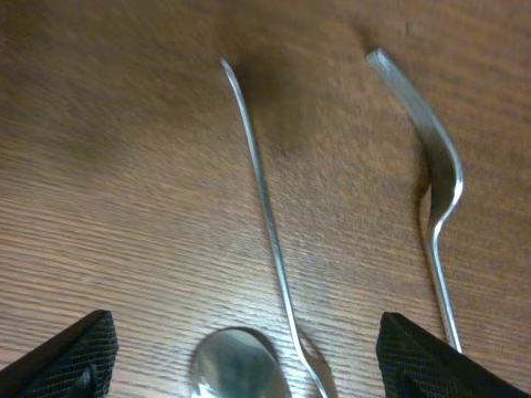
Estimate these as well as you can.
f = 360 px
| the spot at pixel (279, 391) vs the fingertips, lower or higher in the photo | Lower. |
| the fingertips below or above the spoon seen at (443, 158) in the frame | Below. |
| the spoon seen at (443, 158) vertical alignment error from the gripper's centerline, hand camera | Up by 2.4cm. |
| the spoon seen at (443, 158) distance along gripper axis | 7.2cm. |
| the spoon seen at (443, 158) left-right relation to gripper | Right. |
